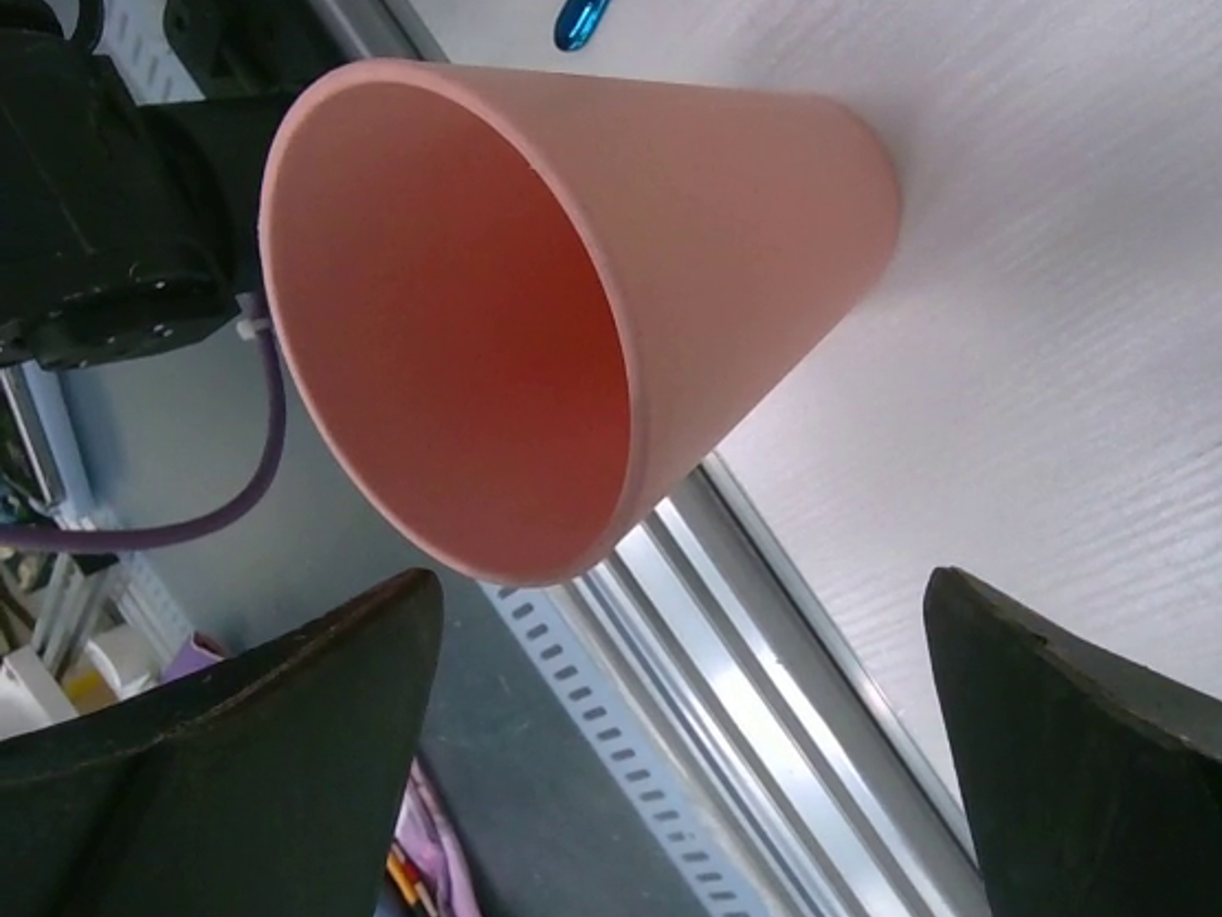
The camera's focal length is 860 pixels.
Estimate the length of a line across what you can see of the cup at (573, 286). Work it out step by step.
Real size ≈ 8.1 cm
Endpoints: (548, 580), (591, 79)
Size in pixels = √((591 − 548)² + (580 − 79)²) = 503 px
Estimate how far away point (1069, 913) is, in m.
0.094
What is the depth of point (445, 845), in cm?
48.5
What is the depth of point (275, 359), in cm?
38.0
